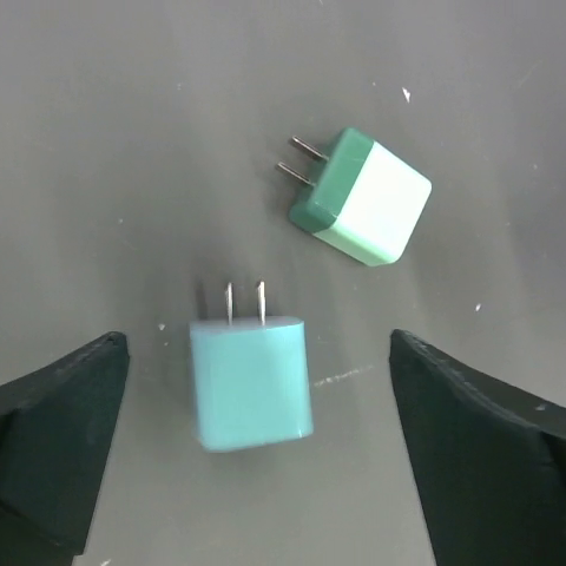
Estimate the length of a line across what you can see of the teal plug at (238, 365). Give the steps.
Physical size ≈ 4.1 cm
Opposite edges: (194, 370), (305, 360)
Size in the image = sqrt((305 - 194)^2 + (370 - 360)^2) = 111 px
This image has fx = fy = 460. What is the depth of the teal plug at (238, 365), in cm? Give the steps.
Distance = focal length * physical size / size in the image = 460 * 4.1 / 111 = 17.0 cm
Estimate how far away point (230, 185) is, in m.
0.20
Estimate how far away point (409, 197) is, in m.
0.19
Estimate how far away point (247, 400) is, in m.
0.17
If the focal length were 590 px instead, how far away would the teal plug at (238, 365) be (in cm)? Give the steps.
Distance = focal length * physical size / size in the image = 590 * 4.1 / 111 = 21.8 cm
